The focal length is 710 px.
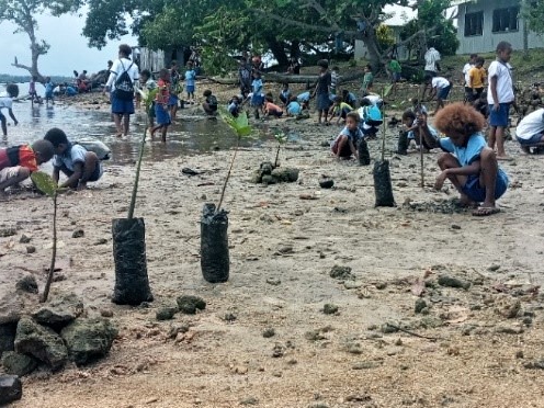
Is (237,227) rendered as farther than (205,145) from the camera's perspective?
No

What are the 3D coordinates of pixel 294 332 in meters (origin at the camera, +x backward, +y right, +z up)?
(-3.76, 0.12, -0.68)

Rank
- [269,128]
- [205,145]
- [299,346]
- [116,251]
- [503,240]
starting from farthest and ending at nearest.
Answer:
[269,128], [205,145], [503,240], [116,251], [299,346]

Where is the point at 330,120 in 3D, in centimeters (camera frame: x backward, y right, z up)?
(-1990, 164, 234)

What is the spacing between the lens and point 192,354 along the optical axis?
3511 mm

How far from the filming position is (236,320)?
3973mm

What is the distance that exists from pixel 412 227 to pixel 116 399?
12.0ft

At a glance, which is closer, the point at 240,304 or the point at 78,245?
the point at 240,304

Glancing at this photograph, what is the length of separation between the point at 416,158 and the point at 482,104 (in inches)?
155

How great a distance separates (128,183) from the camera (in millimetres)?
9055

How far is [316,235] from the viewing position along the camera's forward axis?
5.94 m

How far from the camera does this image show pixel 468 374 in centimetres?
318

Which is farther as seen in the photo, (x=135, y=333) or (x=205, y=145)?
(x=205, y=145)

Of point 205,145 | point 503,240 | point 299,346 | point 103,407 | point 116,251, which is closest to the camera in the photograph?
point 103,407

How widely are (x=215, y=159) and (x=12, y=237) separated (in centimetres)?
575

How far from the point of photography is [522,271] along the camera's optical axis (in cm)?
480

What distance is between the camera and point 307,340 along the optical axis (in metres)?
3.65

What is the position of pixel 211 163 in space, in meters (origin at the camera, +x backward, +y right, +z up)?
(-11.00, -0.93, 0.62)

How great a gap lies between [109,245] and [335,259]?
1.87 meters

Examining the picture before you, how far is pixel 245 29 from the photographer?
2652 cm

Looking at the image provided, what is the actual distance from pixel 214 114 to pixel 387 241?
61.0 feet

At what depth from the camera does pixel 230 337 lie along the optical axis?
147 inches

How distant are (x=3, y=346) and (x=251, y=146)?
34.8ft
